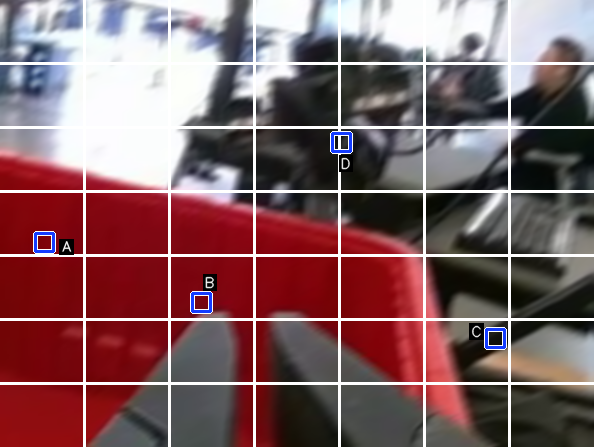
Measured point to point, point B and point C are 0.365 m apart.
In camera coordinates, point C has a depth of 0.861 m.
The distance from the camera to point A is 0.637 m.
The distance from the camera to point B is 0.641 m.
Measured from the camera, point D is 0.698 m away.
